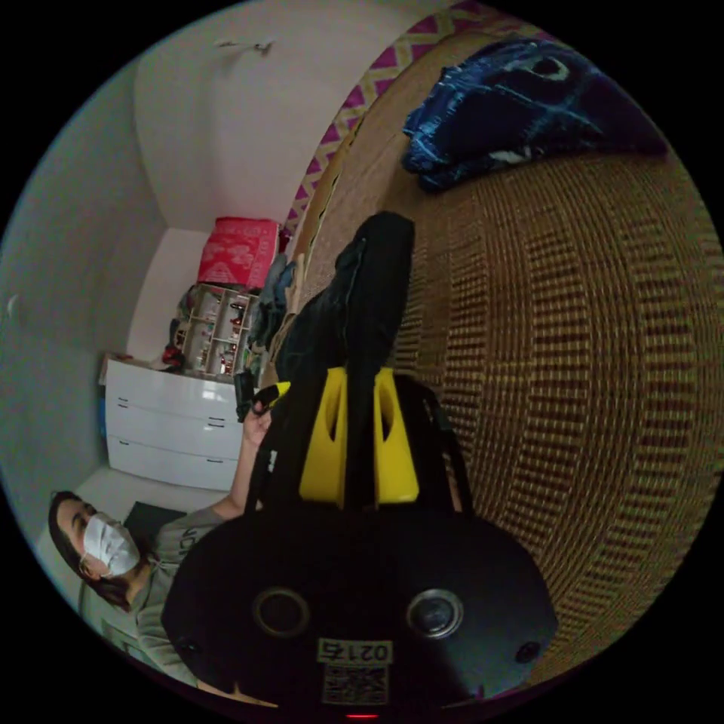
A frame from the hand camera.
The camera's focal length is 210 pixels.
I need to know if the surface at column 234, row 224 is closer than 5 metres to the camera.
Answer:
yep
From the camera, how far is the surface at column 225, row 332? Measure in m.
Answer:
2.79
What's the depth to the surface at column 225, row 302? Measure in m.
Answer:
2.71
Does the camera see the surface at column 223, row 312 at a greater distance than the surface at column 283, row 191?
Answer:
yep
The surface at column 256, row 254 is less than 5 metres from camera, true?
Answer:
yep
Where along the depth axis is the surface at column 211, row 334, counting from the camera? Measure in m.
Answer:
2.67
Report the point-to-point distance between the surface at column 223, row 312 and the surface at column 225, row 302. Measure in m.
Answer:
0.16
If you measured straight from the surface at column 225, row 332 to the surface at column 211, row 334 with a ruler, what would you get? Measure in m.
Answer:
0.22
